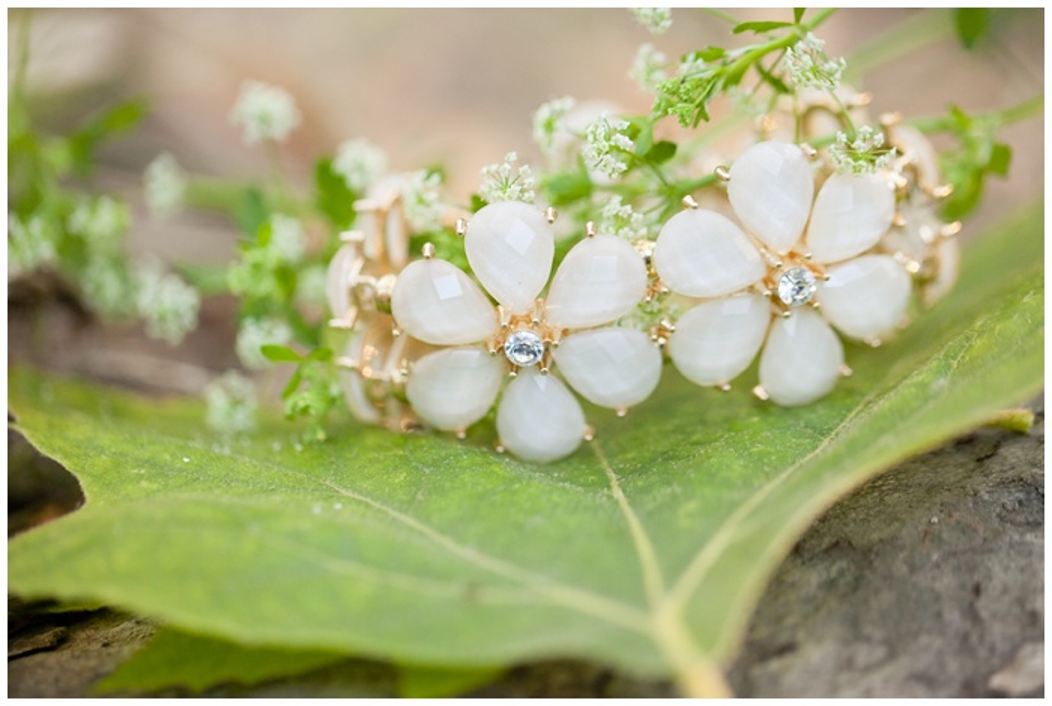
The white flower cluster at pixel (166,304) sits 22.1 cm from the camera.
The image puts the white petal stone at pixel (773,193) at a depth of 18.0 cm.
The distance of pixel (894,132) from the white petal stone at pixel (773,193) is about 2.7 cm.
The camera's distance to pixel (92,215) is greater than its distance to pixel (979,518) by 6.6 cm.
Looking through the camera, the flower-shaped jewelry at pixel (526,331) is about 18.0 cm away.
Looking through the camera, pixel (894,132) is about 19.7 cm away.
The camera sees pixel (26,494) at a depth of 20.5 cm.
